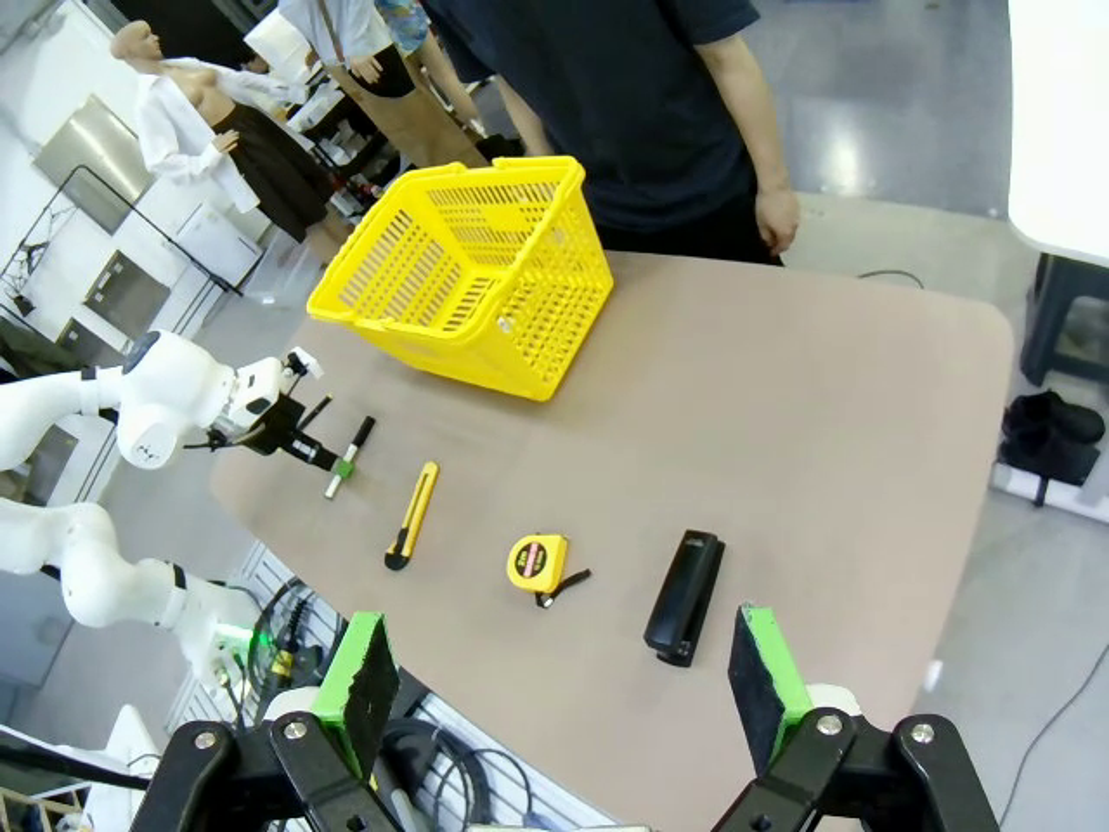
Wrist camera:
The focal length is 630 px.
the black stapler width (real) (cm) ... 4
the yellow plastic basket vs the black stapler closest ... black stapler
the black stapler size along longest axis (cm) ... 12
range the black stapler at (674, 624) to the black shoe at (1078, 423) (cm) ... 118
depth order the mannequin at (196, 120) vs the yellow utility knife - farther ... mannequin
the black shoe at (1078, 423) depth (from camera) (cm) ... 103
